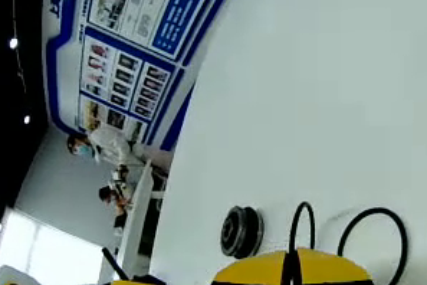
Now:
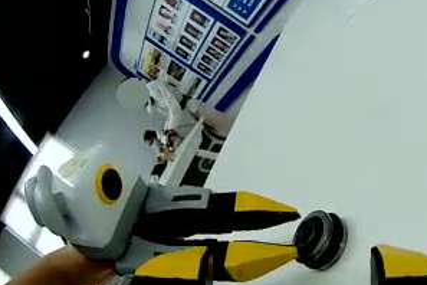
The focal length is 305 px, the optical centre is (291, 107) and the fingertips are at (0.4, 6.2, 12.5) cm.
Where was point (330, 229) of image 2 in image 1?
[245, 221]
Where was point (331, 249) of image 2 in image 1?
[249, 238]
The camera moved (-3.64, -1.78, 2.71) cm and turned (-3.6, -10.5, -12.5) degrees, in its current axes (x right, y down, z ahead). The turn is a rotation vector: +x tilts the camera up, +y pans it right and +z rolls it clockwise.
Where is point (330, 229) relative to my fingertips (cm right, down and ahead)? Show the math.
In image 1: (245, 221)
Lens distortion: too large to triangulate
Estimated depth ≈ 19.1 cm
Right of the camera ≈ 2.6 cm
Down from the camera ≈ 8.1 cm
Offset = (right, down, depth) − fingertips = (2.6, 8.1, 19.1) − (0.4, 6.2, 12.5) = (2.2, 1.9, 6.6) cm
Is that point where the fingertips would close? no
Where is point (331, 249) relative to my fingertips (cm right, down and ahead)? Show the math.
In image 1: (249, 238)
Lens distortion: too large to triangulate
Estimated depth ≈ 18.7 cm
Right of the camera ≈ 2.6 cm
Down from the camera ≈ 9.5 cm
Offset = (right, down, depth) − fingertips = (2.6, 9.5, 18.7) − (0.4, 6.2, 12.5) = (2.2, 3.3, 6.2) cm
Is that point where the fingertips would close? no
